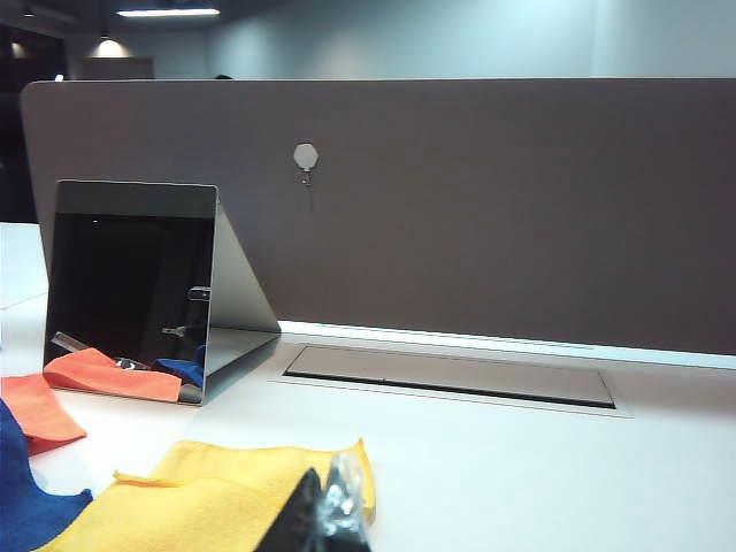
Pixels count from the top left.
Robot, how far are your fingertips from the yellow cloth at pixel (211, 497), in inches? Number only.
12.3

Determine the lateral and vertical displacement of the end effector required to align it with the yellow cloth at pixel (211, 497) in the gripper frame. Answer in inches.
left by 4.3, then down by 9.5

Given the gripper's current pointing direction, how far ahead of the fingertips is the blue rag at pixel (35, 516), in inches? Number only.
6.3

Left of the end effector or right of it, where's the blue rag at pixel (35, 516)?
left

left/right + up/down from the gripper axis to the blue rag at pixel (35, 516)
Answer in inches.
left by 9.3, then down by 10.2

